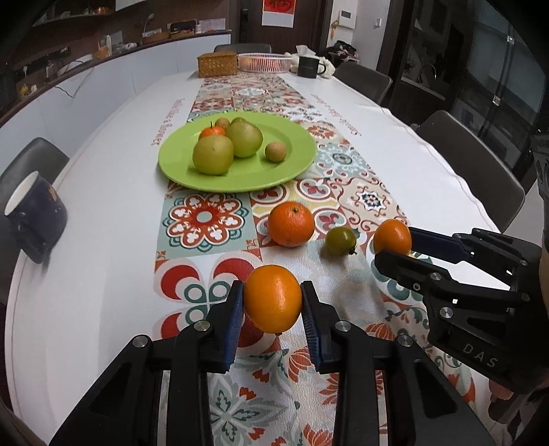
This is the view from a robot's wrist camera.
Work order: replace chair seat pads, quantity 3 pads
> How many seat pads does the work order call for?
3 pads
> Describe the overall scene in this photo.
A long white table with a colourful patterned runner holds a plate of round fruits, with a few more fruits near the camera. Black gripper fingers reach in from the bottom around an orange fruit, and another black gripper comes in from the right. Dark chairs, mugs and a basket can be seen around and on the table.
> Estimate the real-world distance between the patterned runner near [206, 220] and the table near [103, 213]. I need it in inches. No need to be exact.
6 inches
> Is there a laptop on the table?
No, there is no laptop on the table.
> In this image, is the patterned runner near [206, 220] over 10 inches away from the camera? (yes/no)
no
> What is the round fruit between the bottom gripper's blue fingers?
The gripper's fingers are black, not blue, and the fruit between them is a round orange one.
